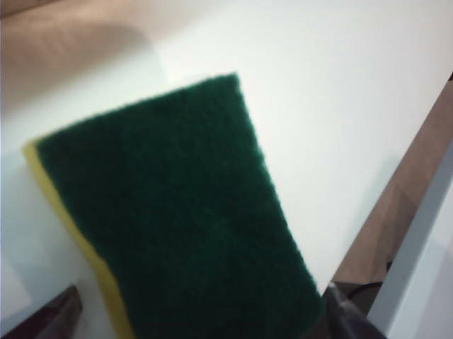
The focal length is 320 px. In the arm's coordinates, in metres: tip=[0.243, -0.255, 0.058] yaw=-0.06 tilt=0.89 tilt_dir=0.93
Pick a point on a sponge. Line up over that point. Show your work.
Sponge: at (177, 211)
Spot straight below the gripper: (163, 285)
Gap right in the picture ~ 0.002 m
Gap up in the picture ~ 0.026 m
Picture right, in the arm's axes = (cos(yaw), sin(yaw)) = (cos(-0.06), sin(-0.06)) = (0.998, -0.060)
Picture up, in the arm's axes = (-sin(yaw), cos(yaw)) = (0.060, 0.998)
Move = gap right * picture right + gap up * picture up = 0.002 * (0.998, -0.060) + 0.026 * (0.060, 0.998) = (0.004, 0.026) m
New position = tip + move = (0.243, -0.255) + (0.004, 0.026) = (0.247, -0.229) m
Distance to move = sqrt(0.004**2 + 0.026**2) = 0.026 m
Lined up already (within 0.02 m)? 0.026 >= 0.02, so no
